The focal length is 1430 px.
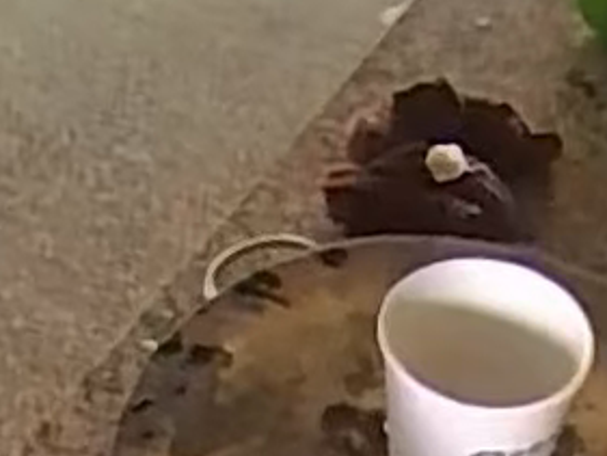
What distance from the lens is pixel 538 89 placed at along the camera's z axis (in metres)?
0.827

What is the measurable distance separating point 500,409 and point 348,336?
0.515 feet

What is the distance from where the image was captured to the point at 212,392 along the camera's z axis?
596 millimetres

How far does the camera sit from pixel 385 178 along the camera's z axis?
0.708 m

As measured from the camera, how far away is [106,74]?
210.3 cm

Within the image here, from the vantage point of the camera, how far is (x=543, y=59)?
2.769 feet

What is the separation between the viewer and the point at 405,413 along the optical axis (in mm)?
490

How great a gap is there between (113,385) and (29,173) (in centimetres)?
131.2

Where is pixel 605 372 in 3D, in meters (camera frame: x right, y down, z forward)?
(0.127, 0.061, 0.600)

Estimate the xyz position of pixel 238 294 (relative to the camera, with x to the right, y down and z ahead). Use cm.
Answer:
(-2.8, 2.9, 63.4)

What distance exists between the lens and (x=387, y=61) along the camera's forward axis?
82.8cm

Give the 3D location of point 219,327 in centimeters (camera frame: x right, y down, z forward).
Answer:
(-3.6, 4.3, 61.8)

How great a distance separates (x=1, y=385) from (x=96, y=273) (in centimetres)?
20.6

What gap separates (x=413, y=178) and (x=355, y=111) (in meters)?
0.090

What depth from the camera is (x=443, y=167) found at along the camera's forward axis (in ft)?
2.295

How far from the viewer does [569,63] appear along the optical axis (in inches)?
33.33

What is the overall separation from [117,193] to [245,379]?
1.329 metres
